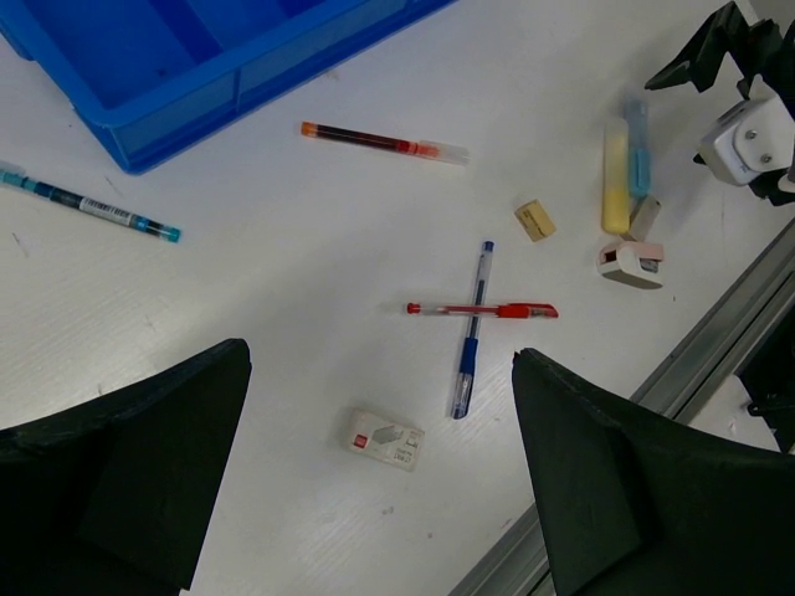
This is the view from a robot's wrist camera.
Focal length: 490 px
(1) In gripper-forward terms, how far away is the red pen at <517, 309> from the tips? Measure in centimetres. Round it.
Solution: 17 centimetres.
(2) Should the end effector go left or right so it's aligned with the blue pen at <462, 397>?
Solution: Right.
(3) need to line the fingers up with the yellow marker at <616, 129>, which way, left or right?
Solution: Right.
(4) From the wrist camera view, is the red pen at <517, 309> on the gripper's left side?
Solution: No.
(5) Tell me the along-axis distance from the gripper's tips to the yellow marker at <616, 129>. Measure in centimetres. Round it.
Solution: 36 centimetres.
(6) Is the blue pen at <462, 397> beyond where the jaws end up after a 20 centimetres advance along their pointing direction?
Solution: No.
